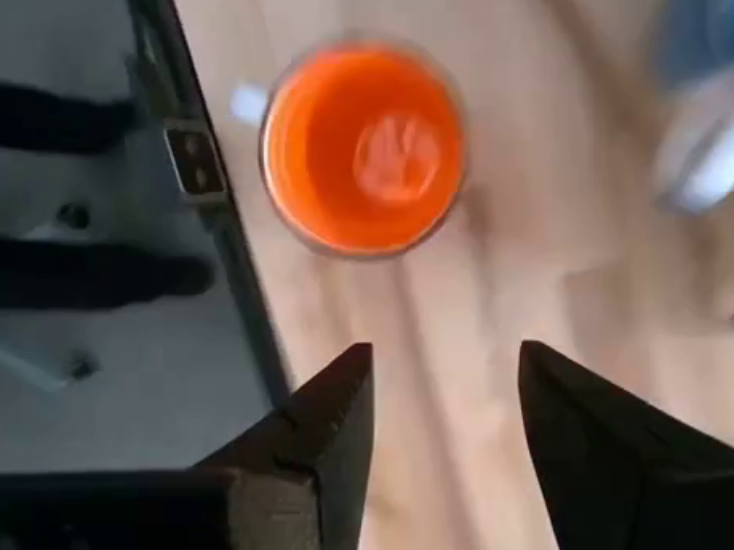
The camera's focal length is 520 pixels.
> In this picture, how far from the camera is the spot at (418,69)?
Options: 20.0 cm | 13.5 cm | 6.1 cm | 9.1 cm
20.0 cm
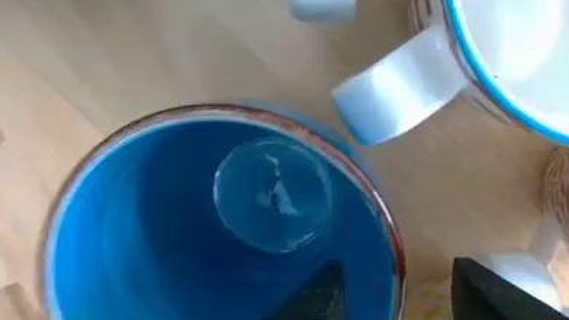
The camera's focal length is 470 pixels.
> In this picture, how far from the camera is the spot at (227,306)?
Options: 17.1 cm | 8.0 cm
17.1 cm
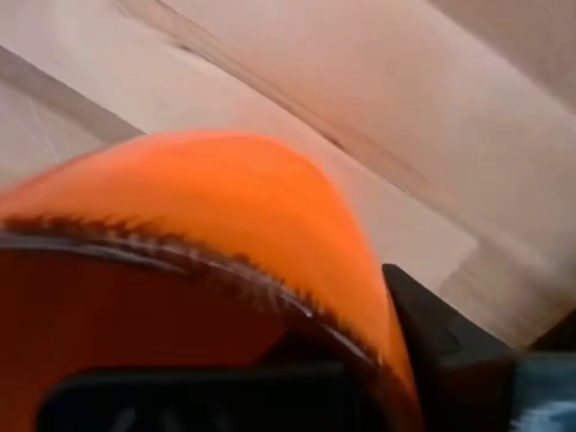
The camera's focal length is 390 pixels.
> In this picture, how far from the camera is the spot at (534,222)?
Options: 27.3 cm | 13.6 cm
13.6 cm
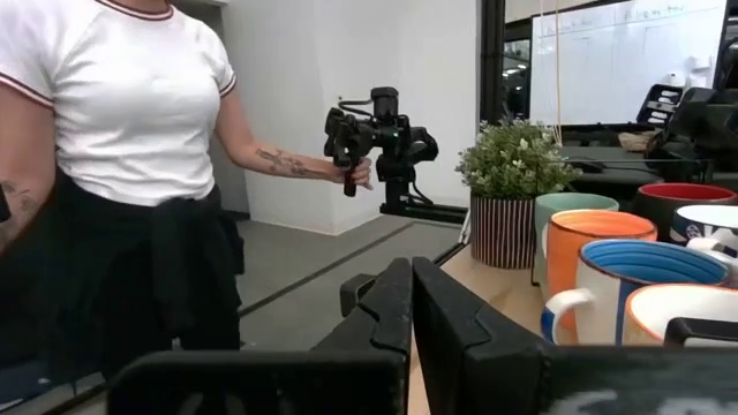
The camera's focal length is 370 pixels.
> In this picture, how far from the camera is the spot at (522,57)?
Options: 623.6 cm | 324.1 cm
324.1 cm
